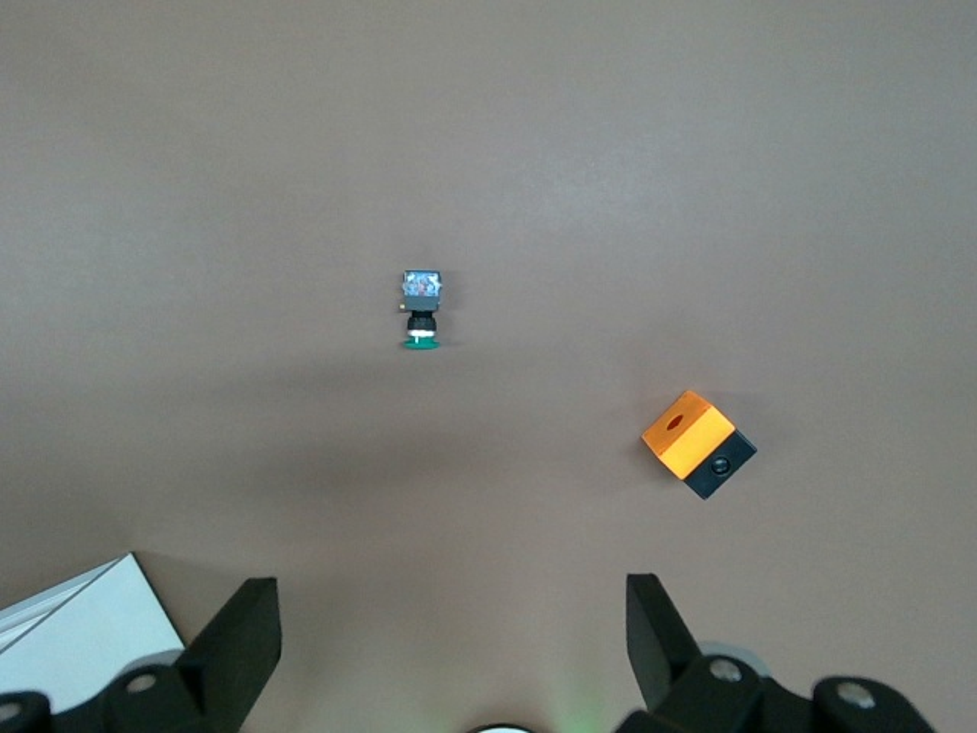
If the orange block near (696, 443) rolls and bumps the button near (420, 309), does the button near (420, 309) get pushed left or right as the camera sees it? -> left
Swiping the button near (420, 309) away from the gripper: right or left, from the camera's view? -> left
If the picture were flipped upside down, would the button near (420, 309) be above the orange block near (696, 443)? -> no
